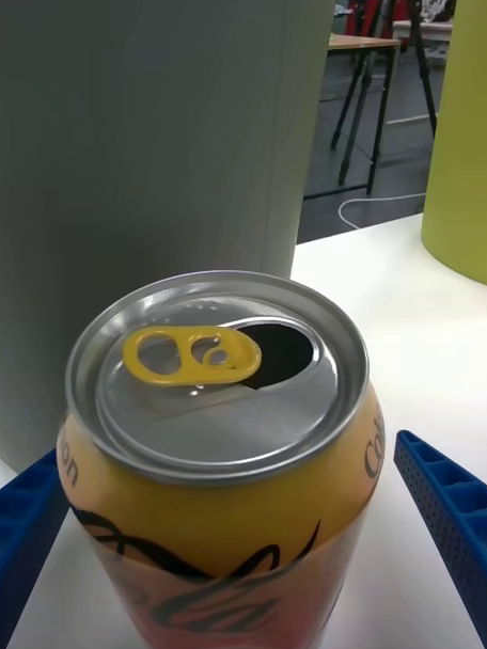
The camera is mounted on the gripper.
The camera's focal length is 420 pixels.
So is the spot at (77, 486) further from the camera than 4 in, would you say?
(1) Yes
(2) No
(2) No

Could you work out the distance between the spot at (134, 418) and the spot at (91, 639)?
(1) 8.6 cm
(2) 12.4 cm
(2) 12.4 cm

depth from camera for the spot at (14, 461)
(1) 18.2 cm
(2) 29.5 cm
(1) 18.2 cm

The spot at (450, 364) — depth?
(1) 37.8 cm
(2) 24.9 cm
(2) 24.9 cm

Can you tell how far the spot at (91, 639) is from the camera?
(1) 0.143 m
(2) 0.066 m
(1) 0.143 m

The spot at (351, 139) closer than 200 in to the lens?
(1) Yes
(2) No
(1) Yes

